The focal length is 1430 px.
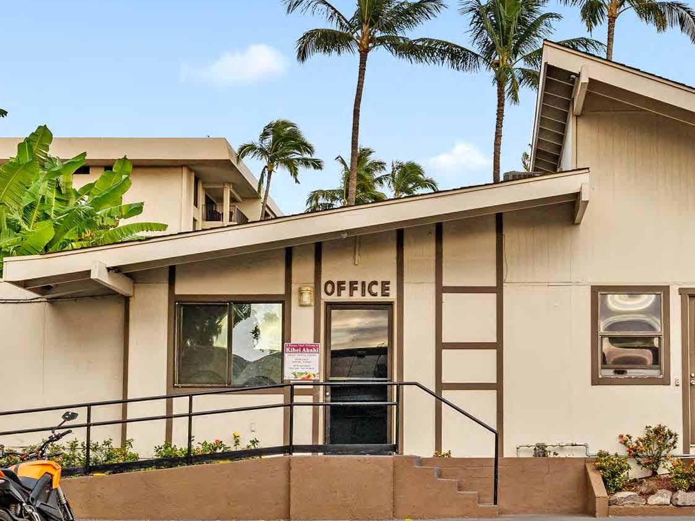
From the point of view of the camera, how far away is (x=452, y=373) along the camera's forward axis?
17.9m

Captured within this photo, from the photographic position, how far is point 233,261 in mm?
18329

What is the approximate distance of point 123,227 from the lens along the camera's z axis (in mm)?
21072

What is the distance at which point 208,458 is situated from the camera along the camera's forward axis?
55.6 feet

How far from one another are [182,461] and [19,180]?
4968 millimetres

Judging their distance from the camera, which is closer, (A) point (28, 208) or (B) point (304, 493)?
(B) point (304, 493)

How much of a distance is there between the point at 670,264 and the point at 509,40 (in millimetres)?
34411

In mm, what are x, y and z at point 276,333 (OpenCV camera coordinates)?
(-878, 903, 18322)

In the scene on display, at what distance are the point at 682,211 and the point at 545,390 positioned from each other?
283 cm

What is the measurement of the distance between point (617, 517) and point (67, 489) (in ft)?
20.2

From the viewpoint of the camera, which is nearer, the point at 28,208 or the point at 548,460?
the point at 548,460

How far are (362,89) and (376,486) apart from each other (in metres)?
33.2

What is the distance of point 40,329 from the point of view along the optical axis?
18595 millimetres

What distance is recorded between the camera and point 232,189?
36138 millimetres

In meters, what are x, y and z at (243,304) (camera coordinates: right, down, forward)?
(-1.30, 0.55, 18.39)

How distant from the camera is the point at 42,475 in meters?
13.0

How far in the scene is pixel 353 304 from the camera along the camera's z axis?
18.2m

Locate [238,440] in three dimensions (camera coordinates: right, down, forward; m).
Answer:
(-1.31, 2.18, 18.04)

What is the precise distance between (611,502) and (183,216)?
635 inches

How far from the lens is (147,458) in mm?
17971
